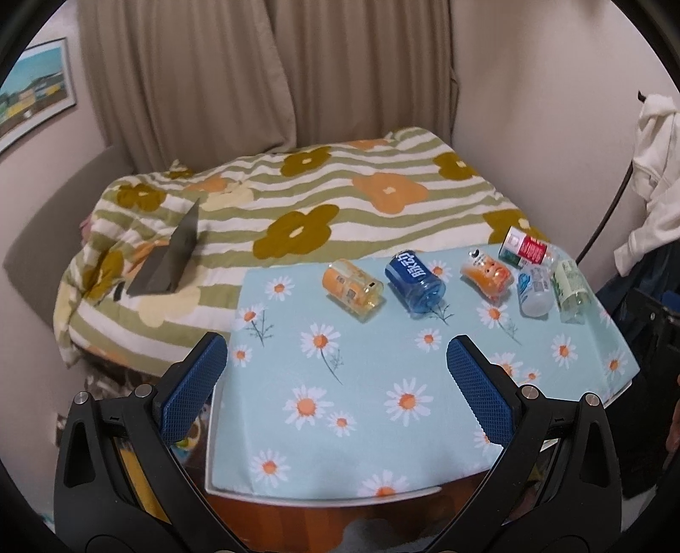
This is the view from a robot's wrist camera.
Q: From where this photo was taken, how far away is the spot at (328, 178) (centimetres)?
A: Around 102.1 cm
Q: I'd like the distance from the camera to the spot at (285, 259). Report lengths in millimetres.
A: Around 766 mm
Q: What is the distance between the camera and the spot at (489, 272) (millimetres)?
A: Around 372 mm
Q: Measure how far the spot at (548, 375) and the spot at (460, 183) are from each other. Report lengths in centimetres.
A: Around 87.8 cm
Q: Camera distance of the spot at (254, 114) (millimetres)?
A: Around 1244 mm
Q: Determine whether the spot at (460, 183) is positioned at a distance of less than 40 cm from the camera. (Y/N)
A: N
